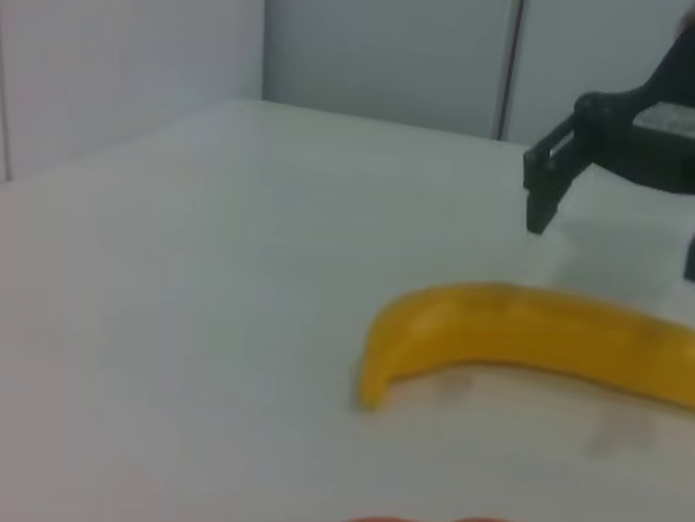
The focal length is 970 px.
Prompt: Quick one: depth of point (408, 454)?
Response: approximately 39.1 cm

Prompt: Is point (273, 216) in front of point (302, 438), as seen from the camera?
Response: no

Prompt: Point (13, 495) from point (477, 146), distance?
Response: approximately 58.9 cm

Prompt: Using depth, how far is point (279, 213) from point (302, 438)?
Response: approximately 28.4 cm

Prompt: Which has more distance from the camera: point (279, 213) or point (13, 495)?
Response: point (279, 213)

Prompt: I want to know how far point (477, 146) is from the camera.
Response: approximately 86.0 cm

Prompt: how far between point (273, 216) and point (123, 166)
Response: approximately 15.0 cm

